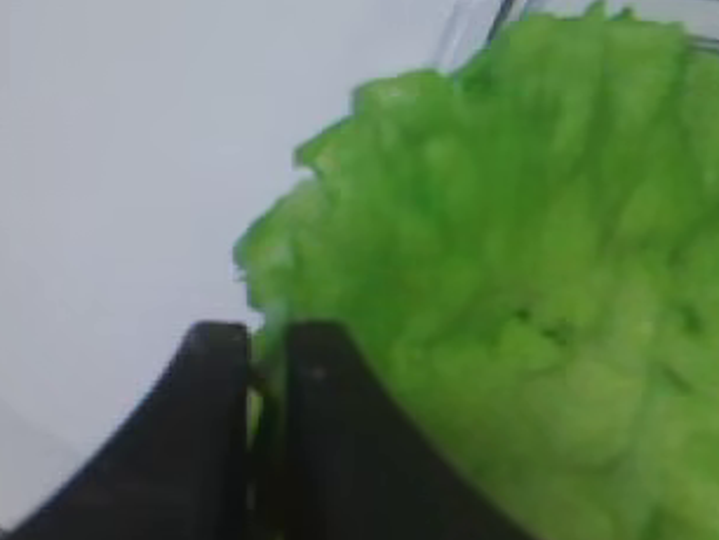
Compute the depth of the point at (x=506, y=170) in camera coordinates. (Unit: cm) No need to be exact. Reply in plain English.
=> 14 centimetres or so.
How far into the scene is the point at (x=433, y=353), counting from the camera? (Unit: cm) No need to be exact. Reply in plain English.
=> It's 14 centimetres away.
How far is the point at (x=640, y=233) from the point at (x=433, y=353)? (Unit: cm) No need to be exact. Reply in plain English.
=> 4 centimetres or so.
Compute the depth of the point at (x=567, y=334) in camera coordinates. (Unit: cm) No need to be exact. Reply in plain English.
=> It's 15 centimetres away.
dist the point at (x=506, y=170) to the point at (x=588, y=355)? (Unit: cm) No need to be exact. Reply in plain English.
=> Looks like 3 centimetres.
